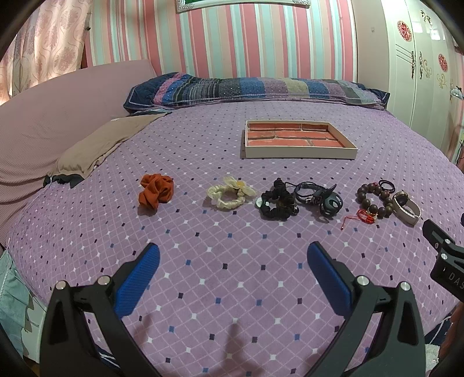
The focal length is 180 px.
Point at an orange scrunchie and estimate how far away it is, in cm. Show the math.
Position in the image: (156, 191)
Edges: (154, 209), (158, 173)
Apparent span = sqrt((158 - 154)^2 + (209 - 173)^2) = 36 px
True span: about 6.6 cm
Distance from the camera = focal length * true span / apparent span = 180 * 6.6 / 36 = 33.0 cm
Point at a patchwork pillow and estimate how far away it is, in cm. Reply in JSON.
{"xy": [255, 90], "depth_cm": 110.5}
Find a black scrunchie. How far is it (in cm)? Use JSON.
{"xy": [275, 204], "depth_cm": 31.9}
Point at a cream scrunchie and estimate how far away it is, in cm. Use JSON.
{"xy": [230, 194], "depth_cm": 34.9}
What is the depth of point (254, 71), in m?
1.531
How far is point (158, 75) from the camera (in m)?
1.587
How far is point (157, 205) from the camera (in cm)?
31.7
